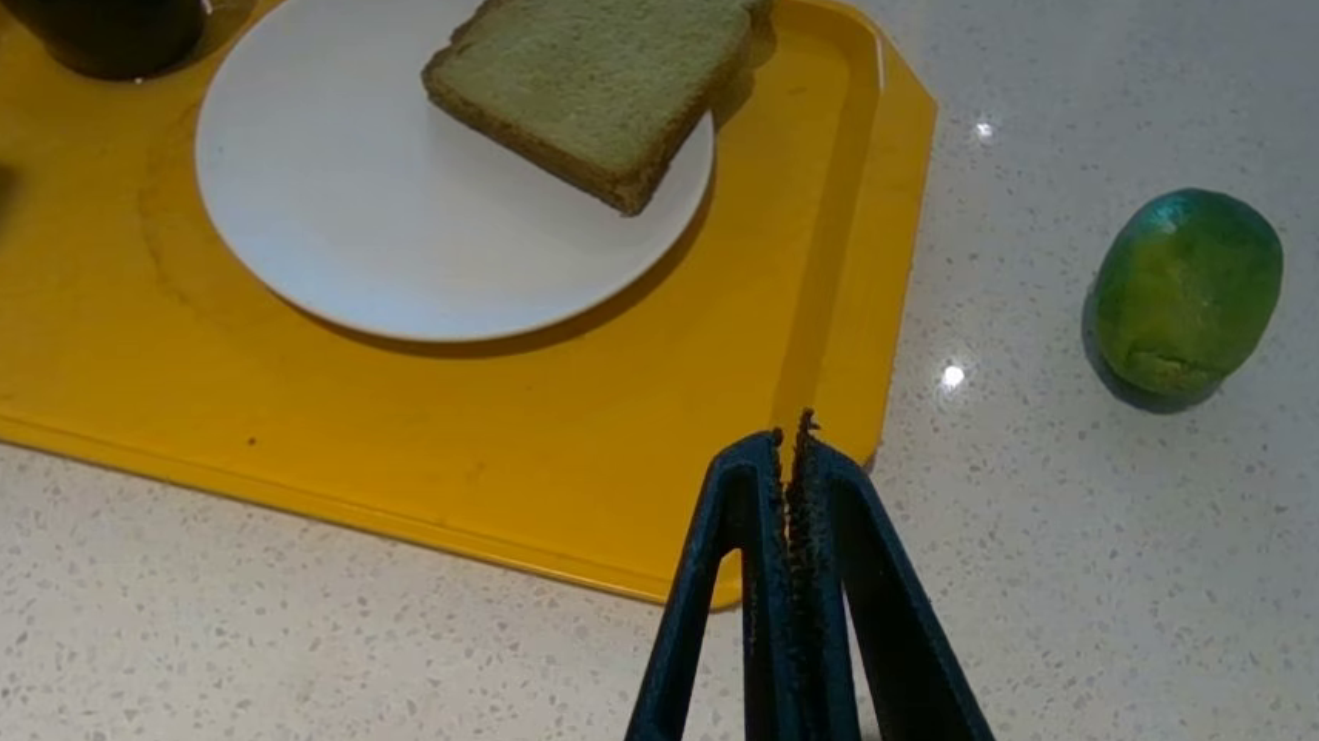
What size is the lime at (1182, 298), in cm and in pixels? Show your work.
Real size ≈ 7.2 cm
Opposite edges: (1138, 386), (1233, 198)
Apparent size = sqrt((1233 - 1138)^2 + (386 - 198)^2) = 211 px
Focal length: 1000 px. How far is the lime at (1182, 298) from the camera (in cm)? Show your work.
Depth = focal length * real size / apparent size = 1000 * 7.2 / 211 = 34.1 cm
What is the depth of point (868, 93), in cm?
41.7
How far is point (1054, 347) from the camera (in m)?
0.387
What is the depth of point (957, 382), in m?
0.377
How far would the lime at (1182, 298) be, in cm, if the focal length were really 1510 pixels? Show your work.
Depth = focal length * real size / apparent size = 1510 * 7.2 / 211 = 51.5 cm
